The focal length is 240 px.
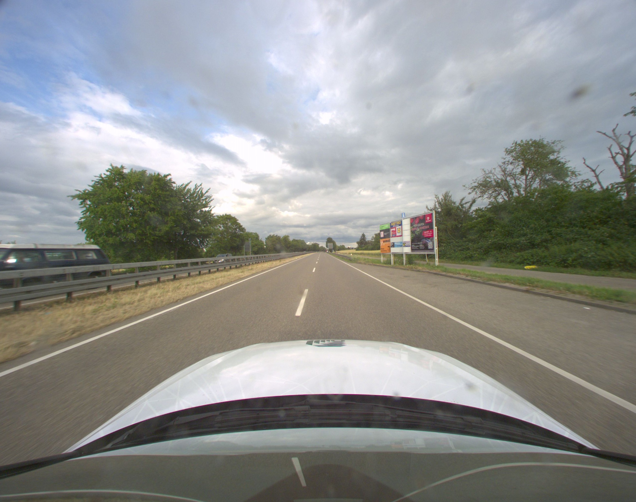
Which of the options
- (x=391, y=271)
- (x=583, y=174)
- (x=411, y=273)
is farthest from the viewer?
(x=583, y=174)

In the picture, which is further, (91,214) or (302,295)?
(91,214)

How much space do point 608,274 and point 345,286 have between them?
1088 centimetres

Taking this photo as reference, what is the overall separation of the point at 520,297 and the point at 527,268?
8605 mm

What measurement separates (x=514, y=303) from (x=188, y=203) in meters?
34.7

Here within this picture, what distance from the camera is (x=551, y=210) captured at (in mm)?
19482

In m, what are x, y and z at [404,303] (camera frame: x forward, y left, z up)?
(6.86, -2.38, -1.52)

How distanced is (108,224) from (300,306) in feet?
83.3

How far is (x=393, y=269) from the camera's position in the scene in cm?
1797

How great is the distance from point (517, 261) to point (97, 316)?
1982 centimetres

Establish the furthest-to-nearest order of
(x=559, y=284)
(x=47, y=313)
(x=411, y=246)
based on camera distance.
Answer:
(x=411, y=246)
(x=559, y=284)
(x=47, y=313)

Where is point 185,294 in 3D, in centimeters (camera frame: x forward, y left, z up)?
(829, 477, -156)

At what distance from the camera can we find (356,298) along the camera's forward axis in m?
7.60

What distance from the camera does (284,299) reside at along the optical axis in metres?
7.69

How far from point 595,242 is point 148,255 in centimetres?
3664

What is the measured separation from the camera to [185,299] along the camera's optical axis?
776cm

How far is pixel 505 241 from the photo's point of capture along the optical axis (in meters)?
18.0

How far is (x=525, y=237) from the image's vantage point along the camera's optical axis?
51.1 feet

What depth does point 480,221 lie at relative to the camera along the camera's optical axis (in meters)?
23.0

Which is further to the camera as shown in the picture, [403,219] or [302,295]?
[403,219]

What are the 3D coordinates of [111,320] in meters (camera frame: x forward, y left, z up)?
(5.32, 4.71, -1.57)

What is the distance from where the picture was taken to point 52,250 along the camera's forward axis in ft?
32.0

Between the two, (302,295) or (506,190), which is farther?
(506,190)
